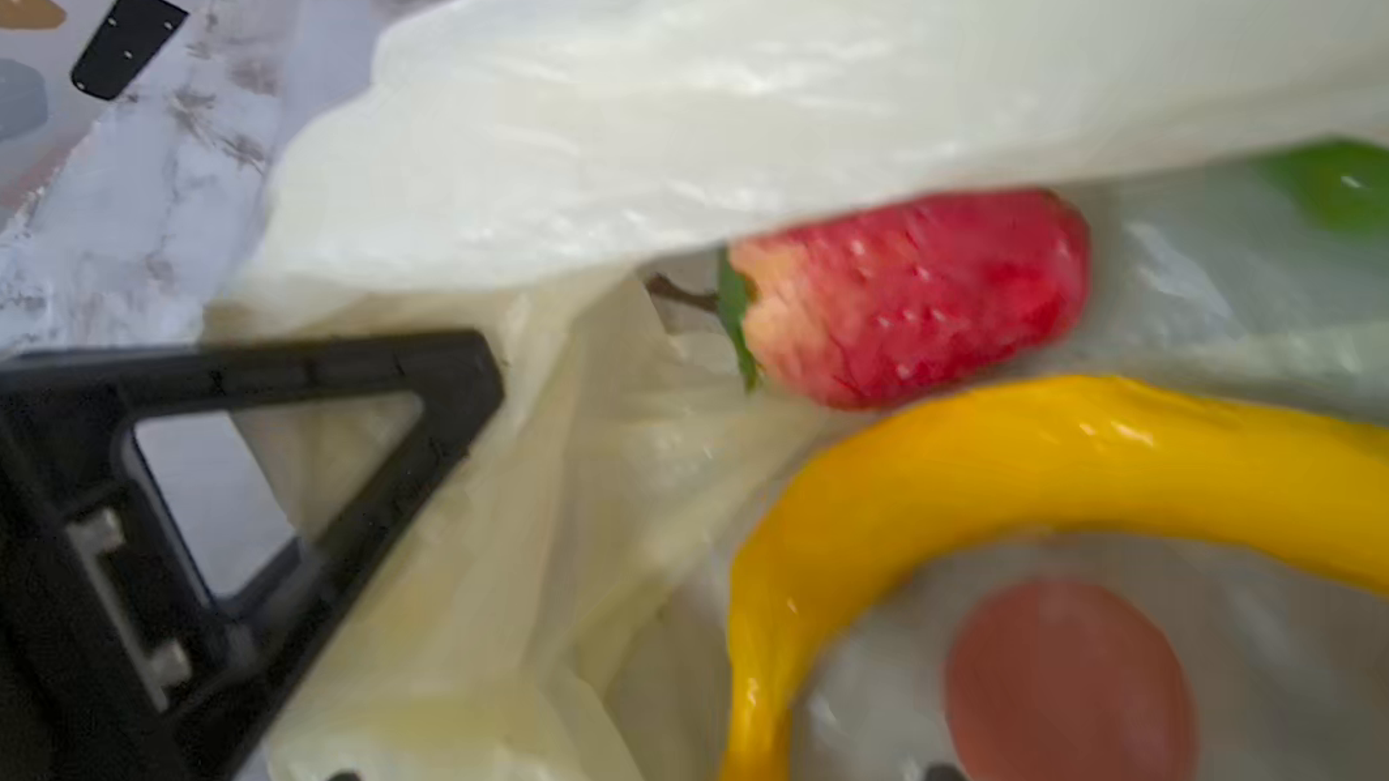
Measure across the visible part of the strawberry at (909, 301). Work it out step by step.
Physical size ≈ 7.0 cm
Opposite edges: (745, 340), (1090, 259)
Size in the image = √((1090 − 745)² + (340 − 259)²) = 354 px
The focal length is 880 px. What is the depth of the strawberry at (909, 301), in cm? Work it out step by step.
Depth = focal length × physical size ÷ size in the image = 880 × 7.0 ÷ 354 = 17.4 cm
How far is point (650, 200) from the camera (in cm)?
12.7
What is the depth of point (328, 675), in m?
0.151
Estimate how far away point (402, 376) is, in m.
0.158
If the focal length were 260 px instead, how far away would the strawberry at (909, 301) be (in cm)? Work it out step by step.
Depth = focal length × physical size ÷ size in the image = 260 × 7.0 ÷ 354 = 5.1 cm
